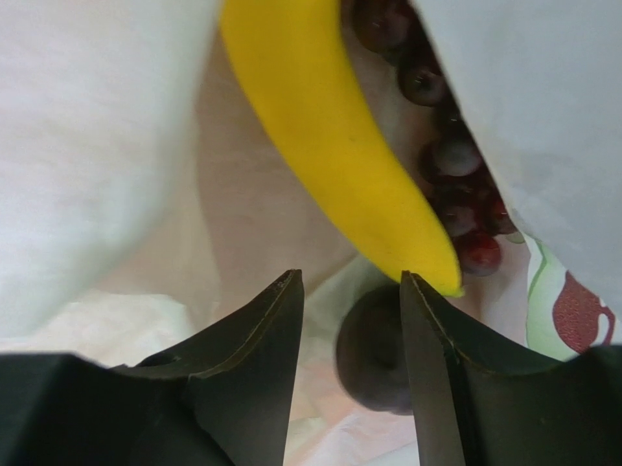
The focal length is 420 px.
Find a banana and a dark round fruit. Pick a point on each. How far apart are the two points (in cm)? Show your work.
Banana: at (282, 33), depth ≈ 13.1 cm
Dark round fruit: at (371, 366), depth ≈ 18.3 cm
Gap across the image ≈ 12.6 cm
Depth gap = 18.3 - 13.1 = 5.2 cm
Straight-line distance = sqrt(gap across the image^2 + depth gap^2) = sqrt(12.6^2 + 5.2^2) = 13.6 cm
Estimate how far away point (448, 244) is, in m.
0.170
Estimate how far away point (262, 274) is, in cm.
19.8
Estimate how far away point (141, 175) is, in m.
0.153
